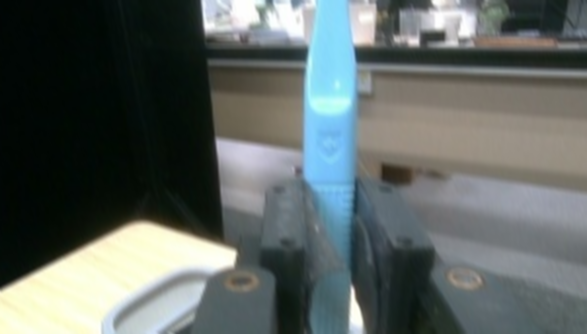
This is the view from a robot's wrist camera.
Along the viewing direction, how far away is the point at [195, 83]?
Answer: 1306 millimeters.
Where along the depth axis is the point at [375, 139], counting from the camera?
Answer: 1593 millimeters.
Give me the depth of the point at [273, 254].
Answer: 73 millimeters.
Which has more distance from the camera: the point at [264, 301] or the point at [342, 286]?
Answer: The point at [342, 286].
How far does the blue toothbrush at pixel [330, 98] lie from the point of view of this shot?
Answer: 95 millimeters.
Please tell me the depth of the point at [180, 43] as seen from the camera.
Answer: 1281 millimeters.
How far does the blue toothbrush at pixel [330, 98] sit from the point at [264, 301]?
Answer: 48 millimeters.
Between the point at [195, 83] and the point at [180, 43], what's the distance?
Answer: 121 millimeters.
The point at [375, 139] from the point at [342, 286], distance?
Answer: 1531 millimeters.
